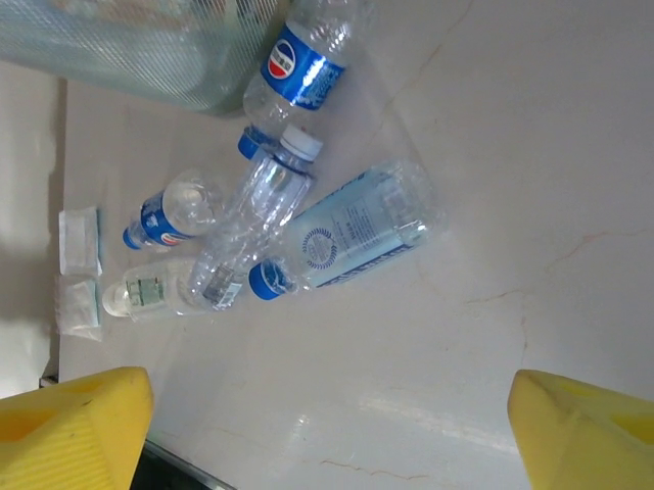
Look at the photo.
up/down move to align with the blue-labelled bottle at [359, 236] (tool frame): Down by 4.1 cm.
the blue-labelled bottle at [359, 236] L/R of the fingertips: Right.
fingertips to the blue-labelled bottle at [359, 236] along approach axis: 17.0 cm.
